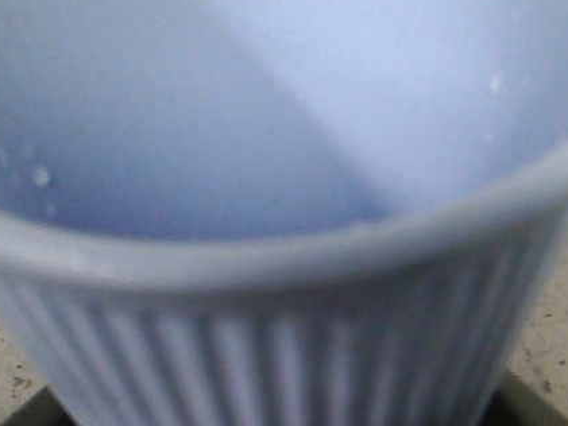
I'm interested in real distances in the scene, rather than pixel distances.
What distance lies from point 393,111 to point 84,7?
5.4 centimetres

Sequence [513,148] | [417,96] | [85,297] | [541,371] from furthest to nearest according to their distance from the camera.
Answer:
[541,371]
[417,96]
[513,148]
[85,297]

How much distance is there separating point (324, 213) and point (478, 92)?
4.1 centimetres

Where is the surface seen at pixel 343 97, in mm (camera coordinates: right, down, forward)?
(11, -21, 122)

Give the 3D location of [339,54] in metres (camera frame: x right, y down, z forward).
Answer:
(0.010, -0.028, 0.119)

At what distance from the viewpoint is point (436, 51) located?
10.7 cm

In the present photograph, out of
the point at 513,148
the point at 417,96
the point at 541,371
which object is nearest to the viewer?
the point at 513,148

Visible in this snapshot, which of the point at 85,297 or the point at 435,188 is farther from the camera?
the point at 435,188

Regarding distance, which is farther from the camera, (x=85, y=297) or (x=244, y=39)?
(x=244, y=39)

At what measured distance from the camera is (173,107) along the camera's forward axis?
11.6 centimetres

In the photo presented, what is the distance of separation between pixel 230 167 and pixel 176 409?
0.208 ft

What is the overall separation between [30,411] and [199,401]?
0.04 meters

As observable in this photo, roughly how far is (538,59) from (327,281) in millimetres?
52

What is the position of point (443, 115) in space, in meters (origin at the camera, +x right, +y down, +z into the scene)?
(0.026, -0.016, 0.108)

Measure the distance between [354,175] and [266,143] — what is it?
0.71 inches

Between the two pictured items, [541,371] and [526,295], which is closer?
[526,295]

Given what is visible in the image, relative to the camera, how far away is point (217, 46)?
117 millimetres

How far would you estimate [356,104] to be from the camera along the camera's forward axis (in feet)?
0.40

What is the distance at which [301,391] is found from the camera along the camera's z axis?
6.3 centimetres

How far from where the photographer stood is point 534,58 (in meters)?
0.09

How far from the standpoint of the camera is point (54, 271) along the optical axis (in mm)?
52

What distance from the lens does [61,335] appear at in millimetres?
61

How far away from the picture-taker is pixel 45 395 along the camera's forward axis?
10.1cm
